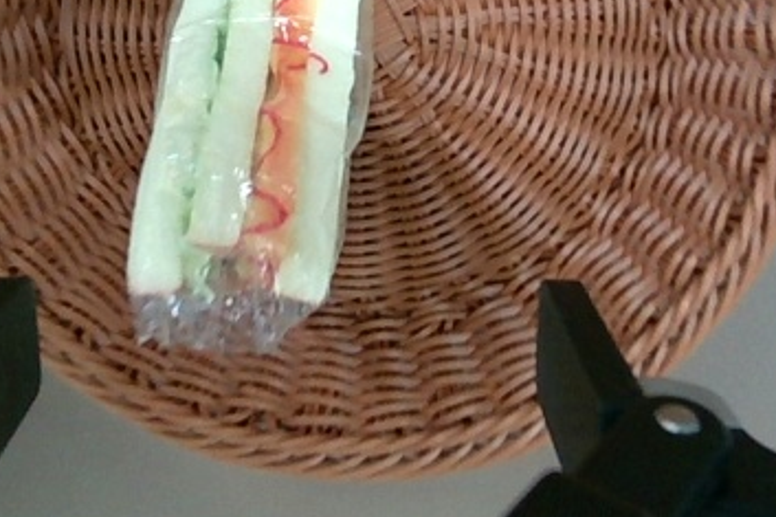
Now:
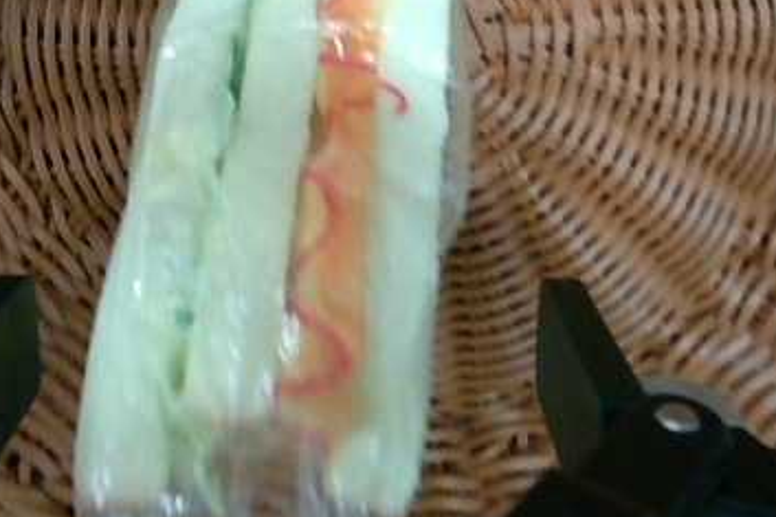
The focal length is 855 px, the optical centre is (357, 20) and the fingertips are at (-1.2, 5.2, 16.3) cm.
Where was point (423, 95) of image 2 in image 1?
[338, 61]
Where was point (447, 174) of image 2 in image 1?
[353, 110]
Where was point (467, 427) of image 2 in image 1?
[408, 317]
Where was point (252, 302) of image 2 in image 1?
[227, 177]
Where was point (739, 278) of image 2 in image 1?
[605, 200]
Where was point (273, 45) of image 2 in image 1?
[243, 32]
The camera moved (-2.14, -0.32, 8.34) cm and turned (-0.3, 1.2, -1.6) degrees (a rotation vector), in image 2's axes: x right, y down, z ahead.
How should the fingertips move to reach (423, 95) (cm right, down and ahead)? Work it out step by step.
Match in image 1: (338, 61)
Lens distortion: small
With the camera's turn undone = (338, 61) rotated by (0.3, -1.2, 1.6) degrees = (319, 56)
Parallax in x = 319 − 423 = -104 px
Pixels from centre = 319 − 357 = -38 px
Depth = (focal length × move right − pixels from centre × move ahead) / parallax = (855 × (-2.14) − (-38) × 8.34) / (-104) = (-1829.7 − (-316.92)) / (-104) = -1512.78 / (-104) = 14.5 cm
Right of the camera = (x − centre x) × depth / focal length = (423 − 357) × 14.5 / 855 = 1.1 cm
Down from the camera = (y − centre y) × depth / focal length = (95 − 20) × 14.5 / 855 = 1.3 cm
From the fingertips = (right, down, depth) − fingertips = (1.1, 1.3, 14.5) − (-1.2, 5.2, 16.3) = (2.3, -3.9, -1.8) cm
Between the fingers? no
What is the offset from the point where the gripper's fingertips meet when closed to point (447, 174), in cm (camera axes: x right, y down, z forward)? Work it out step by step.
Match in image 1: (353, 110)
Lens distortion: small
With the camera's turn undone = (353, 110) rotated by (0.3, -1.2, 1.6) degrees = (333, 105)
Parallax in x = 333 − 447 = -114 px
Pixels from centre = 333 − 357 = -24 px
Depth = (focal length × move right − pixels from centre × move ahead) / parallax = (855 × (-2.14) − (-24) × 8.34) / (-114) = (-1829.7 − (-200.16)) / (-114) = -1629.54 / (-114) = 14.3 cm
Right of the camera = (x − centre x) × depth / focal length = (447 − 357) × 14.3 / 855 = 1.5 cm
Down from the camera = (y − centre y) × depth / focal length = (174 − 20) × 14.3 / 855 = 2.6 cm
From the fingertips = (right, down, depth) − fingertips = (1.5, 2.6, 14.3) − (-1.2, 5.2, 16.3) = (2.7, -2.6, -2.0) cm
Between the fingers? no
